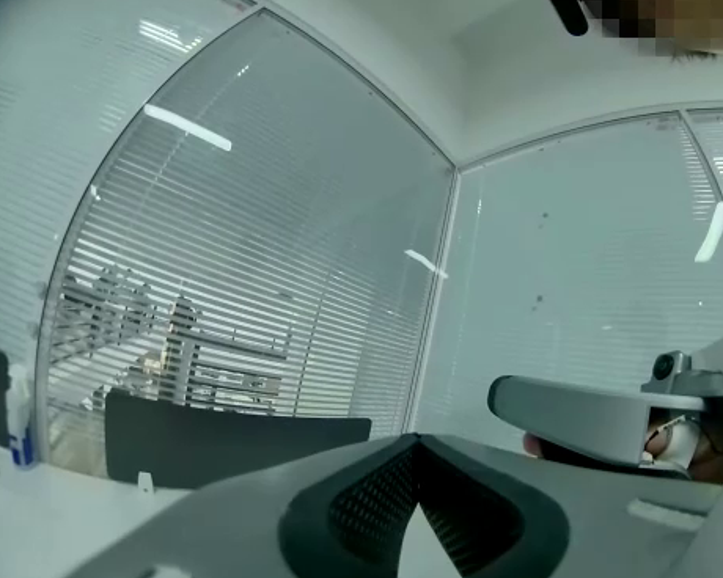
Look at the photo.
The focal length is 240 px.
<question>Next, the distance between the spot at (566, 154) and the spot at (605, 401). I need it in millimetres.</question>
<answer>About 1208mm.</answer>
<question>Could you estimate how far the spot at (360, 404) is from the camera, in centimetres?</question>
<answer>About 81.9cm.</answer>
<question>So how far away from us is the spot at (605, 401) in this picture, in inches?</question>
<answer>About 2.2in.</answer>
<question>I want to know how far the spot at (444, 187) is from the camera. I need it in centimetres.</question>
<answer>About 119.5cm.</answer>
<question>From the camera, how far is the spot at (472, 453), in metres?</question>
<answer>About 0.072m.</answer>
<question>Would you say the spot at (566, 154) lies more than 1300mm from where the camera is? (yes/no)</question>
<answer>No.</answer>
